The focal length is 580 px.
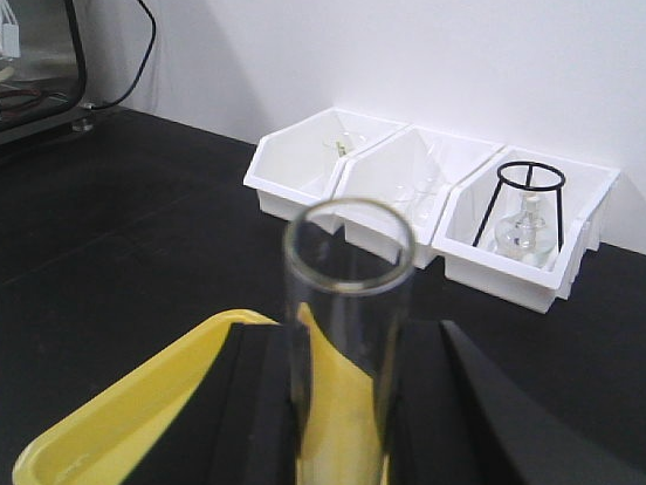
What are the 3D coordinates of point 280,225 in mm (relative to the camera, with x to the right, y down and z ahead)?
(-63, -25, 857)

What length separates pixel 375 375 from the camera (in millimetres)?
97

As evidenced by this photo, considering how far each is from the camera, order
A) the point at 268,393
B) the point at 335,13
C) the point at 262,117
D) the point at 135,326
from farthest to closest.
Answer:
the point at 262,117
the point at 335,13
the point at 135,326
the point at 268,393

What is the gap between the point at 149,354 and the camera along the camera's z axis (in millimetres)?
628

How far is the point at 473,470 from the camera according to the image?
0.080 m

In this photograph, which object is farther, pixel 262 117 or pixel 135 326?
pixel 262 117

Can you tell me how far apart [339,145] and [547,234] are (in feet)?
1.214

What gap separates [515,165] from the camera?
732 millimetres

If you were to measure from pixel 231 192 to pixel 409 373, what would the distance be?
88.3 cm

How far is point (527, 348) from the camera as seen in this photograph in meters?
0.624

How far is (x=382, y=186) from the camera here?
0.853 m

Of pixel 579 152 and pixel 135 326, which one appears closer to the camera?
pixel 135 326

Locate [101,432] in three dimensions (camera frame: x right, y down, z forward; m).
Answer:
(-0.192, 0.165, 0.523)

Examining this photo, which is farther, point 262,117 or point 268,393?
point 262,117

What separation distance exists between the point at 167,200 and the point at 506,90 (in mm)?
542

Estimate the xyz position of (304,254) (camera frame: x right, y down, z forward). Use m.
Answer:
(-0.003, 0.002, 0.092)

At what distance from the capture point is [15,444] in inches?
20.96

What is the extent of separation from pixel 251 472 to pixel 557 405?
0.548 metres

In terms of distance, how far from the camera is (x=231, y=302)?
70.0 centimetres

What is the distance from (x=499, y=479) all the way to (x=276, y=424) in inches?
1.22

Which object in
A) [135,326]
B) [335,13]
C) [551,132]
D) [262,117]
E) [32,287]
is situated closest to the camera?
[135,326]

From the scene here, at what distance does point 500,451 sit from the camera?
2.95 inches

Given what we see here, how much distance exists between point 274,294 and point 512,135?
1.348ft
